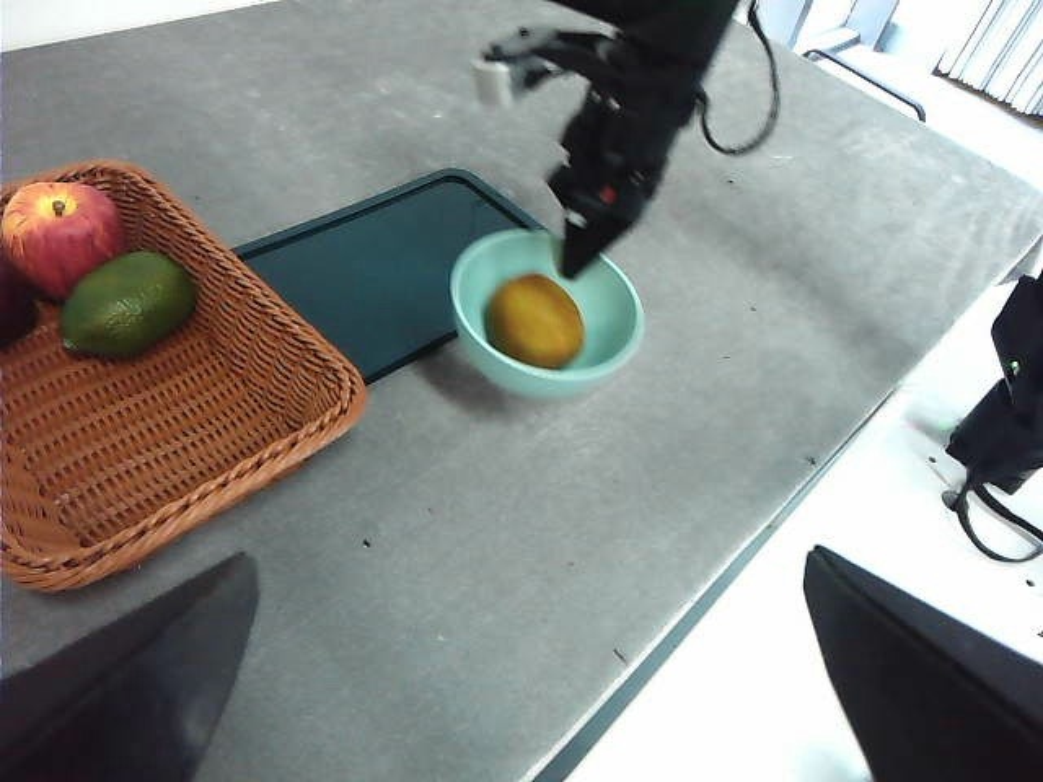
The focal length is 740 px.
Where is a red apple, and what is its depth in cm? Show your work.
Position in the image: (59, 227)
Edge pixels: (14, 266), (105, 194)
Size in pixels = sqrt((105 - 14)**2 + (266 - 194)**2) = 116 px
Actual size ~ 6.8 cm
Depth = focal length * actual size / size in pixels = 740 * 6.8 / 116 = 43.4 cm
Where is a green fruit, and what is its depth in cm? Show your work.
Position in the image: (139, 294)
Edge pixels: (98, 267), (150, 345)
Size in pixels = sqrt((150 - 98)**2 + (345 - 267)**2) = 94 px
Actual size ~ 5.4 cm
Depth = focal length * actual size / size in pixels = 740 * 5.4 / 94 = 42.5 cm
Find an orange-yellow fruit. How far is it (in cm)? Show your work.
Position in the image: (533, 321)
Edge pixels: (492, 298), (582, 343)
Size in pixels = sqrt((582 - 492)**2 + (343 - 298)**2) = 101 px
Actual size ~ 6.8 cm
Depth = focal length * actual size / size in pixels = 740 * 6.8 / 101 = 49.8 cm
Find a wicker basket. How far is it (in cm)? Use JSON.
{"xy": [121, 452], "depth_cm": 42.9}
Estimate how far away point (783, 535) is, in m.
0.492
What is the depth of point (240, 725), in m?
0.357
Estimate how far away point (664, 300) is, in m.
0.629
